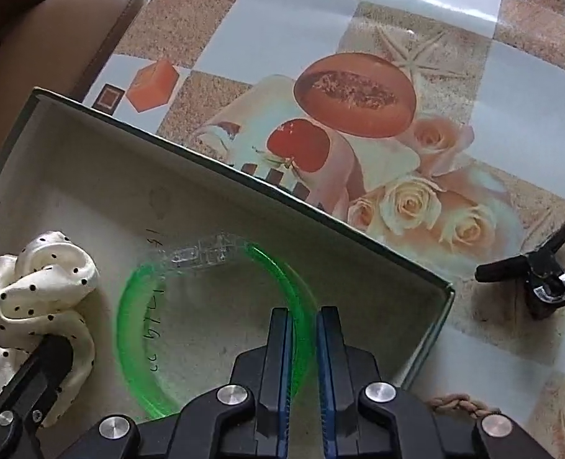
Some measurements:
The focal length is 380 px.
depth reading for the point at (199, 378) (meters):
0.141
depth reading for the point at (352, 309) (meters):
0.132
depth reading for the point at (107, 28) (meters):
0.399
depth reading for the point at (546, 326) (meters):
0.115
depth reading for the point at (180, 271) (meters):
0.143
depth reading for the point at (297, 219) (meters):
0.126
